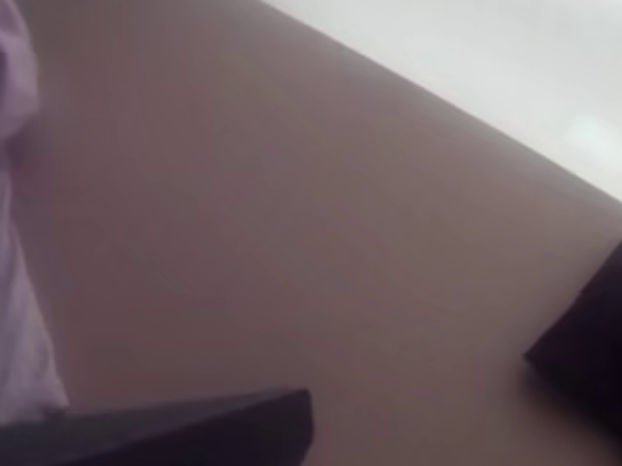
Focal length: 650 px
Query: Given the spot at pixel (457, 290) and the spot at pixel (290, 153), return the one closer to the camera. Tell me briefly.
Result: the spot at pixel (457, 290)
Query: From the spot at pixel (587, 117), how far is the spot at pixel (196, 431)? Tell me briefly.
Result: I'd say 70.1 centimeters.
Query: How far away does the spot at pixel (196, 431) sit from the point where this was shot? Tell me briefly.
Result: The depth is 7.7 centimeters.
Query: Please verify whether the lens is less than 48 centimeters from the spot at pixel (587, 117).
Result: no
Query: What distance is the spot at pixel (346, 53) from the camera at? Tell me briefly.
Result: It's 69.9 centimeters away.
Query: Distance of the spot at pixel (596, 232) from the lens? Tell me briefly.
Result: 55.3 centimeters, roughly.
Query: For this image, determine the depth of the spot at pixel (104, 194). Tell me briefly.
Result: The camera is 62.5 centimeters from the spot at pixel (104, 194).
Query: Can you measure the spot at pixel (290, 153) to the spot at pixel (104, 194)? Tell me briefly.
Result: About 19.3 centimeters, straight-line.
